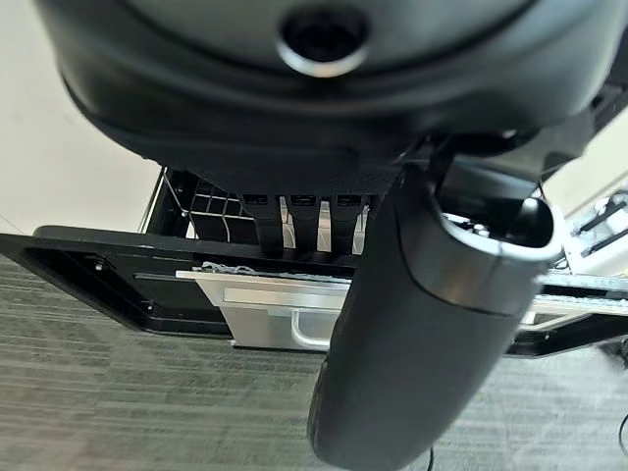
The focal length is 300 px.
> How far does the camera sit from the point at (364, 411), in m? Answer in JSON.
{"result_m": 0.08}
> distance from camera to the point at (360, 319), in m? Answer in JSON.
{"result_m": 0.07}
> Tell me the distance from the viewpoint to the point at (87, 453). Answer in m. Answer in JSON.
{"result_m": 0.56}
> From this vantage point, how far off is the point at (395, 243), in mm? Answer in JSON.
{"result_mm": 62}
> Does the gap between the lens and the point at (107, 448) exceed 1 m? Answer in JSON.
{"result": false}
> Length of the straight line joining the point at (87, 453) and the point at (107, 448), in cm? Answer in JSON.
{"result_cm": 3}
